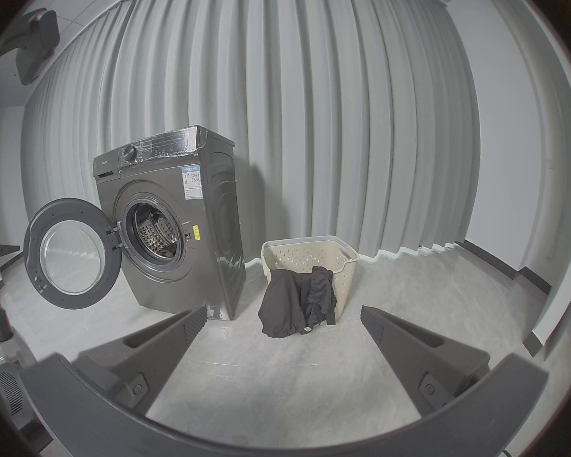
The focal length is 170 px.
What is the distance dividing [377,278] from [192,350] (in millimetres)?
1144

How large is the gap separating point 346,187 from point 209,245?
92.7 cm

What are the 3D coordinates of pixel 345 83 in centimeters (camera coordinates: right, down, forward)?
(40.3, -94.4, 82.4)

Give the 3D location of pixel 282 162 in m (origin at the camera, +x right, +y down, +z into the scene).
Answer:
(-0.020, -0.432, 1.046)

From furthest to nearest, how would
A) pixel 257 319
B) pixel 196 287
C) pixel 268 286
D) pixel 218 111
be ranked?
pixel 218 111, pixel 257 319, pixel 196 287, pixel 268 286

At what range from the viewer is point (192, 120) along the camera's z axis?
86.8cm

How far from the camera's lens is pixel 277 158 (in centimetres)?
101.2

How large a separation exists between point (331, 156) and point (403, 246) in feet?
3.363

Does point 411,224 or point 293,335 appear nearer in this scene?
point 293,335

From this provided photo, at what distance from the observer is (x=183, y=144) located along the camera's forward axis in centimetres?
43.7

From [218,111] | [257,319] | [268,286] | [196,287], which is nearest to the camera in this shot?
[268,286]

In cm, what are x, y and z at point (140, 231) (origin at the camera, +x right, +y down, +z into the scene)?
(-73.1, 1.8, 66.3)

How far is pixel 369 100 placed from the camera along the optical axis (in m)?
0.881

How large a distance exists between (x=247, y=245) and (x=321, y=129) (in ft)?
3.022

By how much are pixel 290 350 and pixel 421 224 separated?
1383 millimetres

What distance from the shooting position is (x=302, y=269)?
0.871m

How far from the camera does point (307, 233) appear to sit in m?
1.170

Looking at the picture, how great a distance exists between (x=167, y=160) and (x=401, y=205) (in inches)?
57.09

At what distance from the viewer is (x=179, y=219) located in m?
0.541

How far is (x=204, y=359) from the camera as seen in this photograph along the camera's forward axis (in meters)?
0.533

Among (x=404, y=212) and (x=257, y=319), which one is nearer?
(x=257, y=319)

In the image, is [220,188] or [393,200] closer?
[220,188]

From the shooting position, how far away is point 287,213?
1.155m
